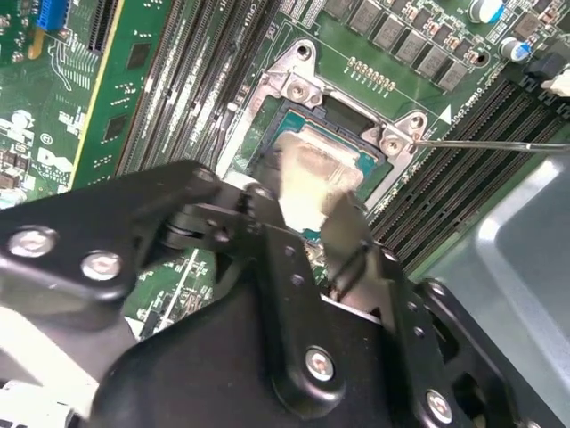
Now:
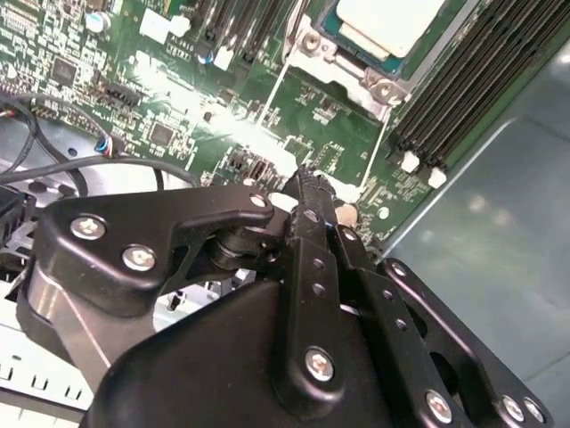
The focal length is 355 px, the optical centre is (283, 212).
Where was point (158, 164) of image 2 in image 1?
hidden
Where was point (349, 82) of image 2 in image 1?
hidden
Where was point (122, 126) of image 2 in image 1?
hidden
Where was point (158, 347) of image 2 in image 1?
on the gripper
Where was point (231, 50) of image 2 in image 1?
hidden
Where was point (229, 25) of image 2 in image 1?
hidden
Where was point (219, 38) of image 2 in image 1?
hidden
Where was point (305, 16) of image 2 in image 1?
hidden
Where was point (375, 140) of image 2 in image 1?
hidden
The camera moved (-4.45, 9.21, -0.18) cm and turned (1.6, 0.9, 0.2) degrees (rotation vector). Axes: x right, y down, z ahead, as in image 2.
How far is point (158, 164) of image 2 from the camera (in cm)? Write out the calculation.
In image 1: hidden, so can't triangulate
Depth by eye ≈ 20.8 cm
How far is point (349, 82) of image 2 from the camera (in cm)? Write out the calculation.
In image 1: hidden, so can't triangulate
Depth by eye ≈ 18.3 cm
